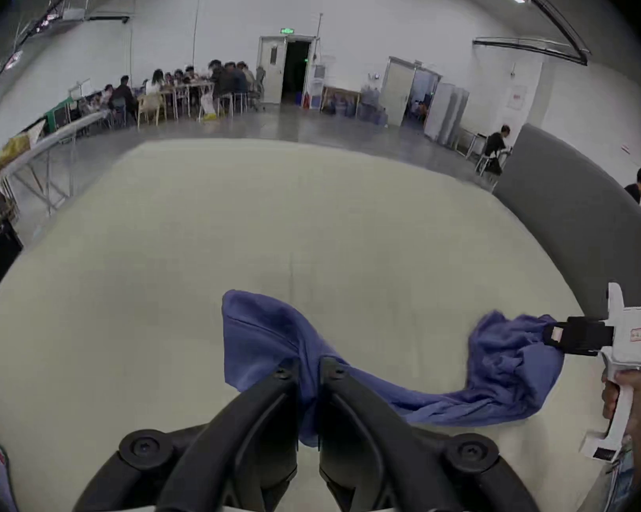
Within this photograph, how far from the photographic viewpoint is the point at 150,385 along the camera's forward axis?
0.192 metres

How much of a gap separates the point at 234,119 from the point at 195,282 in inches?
175.80

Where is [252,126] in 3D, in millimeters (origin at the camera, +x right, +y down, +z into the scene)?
(-1097, -2167, 3223)

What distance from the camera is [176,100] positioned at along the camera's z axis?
3.359m

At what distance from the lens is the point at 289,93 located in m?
5.612

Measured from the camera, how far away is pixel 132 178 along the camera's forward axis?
55.5 cm

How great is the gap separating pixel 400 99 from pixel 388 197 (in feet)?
22.568

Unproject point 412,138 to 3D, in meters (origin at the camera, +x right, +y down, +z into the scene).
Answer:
(2.360, -3.008, 4.934)

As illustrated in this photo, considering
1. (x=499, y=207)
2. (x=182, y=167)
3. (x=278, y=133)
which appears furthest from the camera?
(x=278, y=133)

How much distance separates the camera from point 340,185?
0.650 m

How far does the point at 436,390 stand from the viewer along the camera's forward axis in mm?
251

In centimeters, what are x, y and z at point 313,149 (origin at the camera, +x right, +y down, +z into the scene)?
(-2.6, -45.3, 88.3)

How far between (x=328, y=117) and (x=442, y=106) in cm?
331.9

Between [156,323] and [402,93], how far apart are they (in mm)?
7501

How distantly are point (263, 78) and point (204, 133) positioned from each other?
261.9 centimetres

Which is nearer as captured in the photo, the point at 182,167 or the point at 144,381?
the point at 144,381

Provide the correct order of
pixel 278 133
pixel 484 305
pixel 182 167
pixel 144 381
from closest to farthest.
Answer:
pixel 144 381 < pixel 484 305 < pixel 182 167 < pixel 278 133

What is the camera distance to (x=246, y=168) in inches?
25.75

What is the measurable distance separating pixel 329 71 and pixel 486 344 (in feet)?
22.700

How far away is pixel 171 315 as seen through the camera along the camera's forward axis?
0.886 feet

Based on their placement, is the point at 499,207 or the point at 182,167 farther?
the point at 499,207

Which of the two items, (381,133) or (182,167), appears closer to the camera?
(182,167)

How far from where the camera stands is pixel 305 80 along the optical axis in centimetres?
497.4
